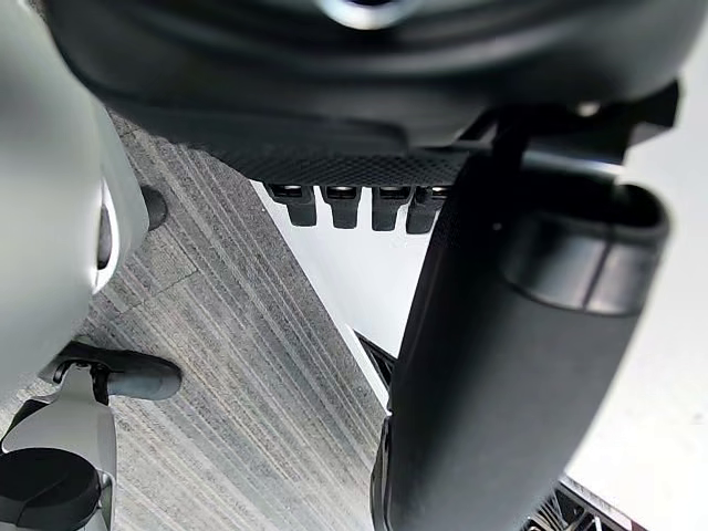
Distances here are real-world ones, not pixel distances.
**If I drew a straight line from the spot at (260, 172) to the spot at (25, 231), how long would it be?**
The distance is about 0.118 m.

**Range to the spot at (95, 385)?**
Approximately 0.464 m.

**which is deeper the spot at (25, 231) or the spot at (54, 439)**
The more distant is the spot at (54, 439).

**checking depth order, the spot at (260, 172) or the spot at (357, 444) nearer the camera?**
That would be the spot at (260, 172).

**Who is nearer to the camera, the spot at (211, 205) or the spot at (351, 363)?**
The spot at (211, 205).

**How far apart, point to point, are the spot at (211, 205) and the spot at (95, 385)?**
Around 0.308 m, point to point.

